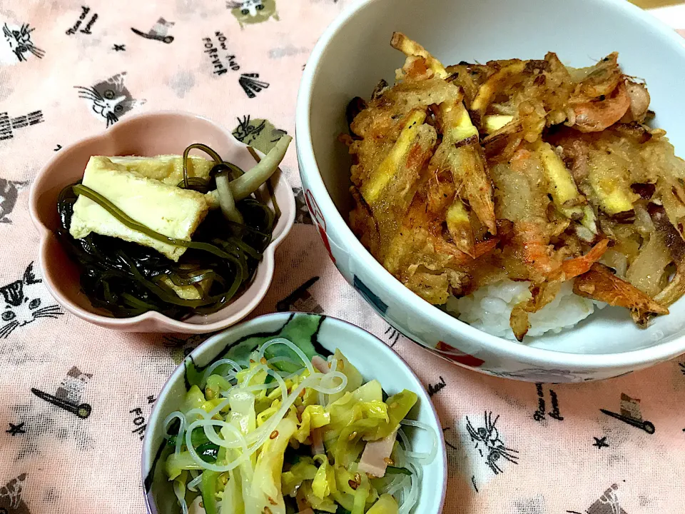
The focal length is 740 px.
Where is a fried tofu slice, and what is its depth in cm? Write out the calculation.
Pixel: (148, 212)
Endpoints: (79, 196), (200, 222)
Apparent size = sqrt((200 - 79)^2 + (222 - 196)^2) = 124 px
Real size ≈ 4.8 cm
Distance from the camera = focal length * real size / apparent size = 740 * 4.8 / 124 = 28.6 cm
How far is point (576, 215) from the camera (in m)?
0.24
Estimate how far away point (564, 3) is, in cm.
27.4
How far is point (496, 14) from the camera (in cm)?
28.2
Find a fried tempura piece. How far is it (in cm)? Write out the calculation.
Pixel: (615, 292)
Endpoints: (579, 276), (667, 313)
Apparent size = sqrt((667 - 579)^2 + (313 - 276)^2) = 95 px
Real size ≈ 3.2 cm
Distance from the camera = focal length * real size / apparent size = 740 * 3.2 / 95 = 24.9 cm
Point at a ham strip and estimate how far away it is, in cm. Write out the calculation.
Pixel: (377, 455)
Endpoints: (366, 472), (395, 430)
Apparent size = sqrt((395 - 366)^2 + (472 - 430)^2) = 51 px
Real size ≈ 1.9 cm
Distance from the camera = focal length * real size / apparent size = 740 * 1.9 / 51 = 27.6 cm
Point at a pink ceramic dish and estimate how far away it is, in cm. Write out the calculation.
Pixel: (145, 143)
Endpoints: (29, 210), (292, 216)
Apparent size = sqrt((292 - 29)^2 + (216 - 210)^2) = 263 px
Real size ≈ 10.7 cm
Distance from the camera = focal length * real size / apparent size = 740 * 10.7 / 263 = 30.1 cm
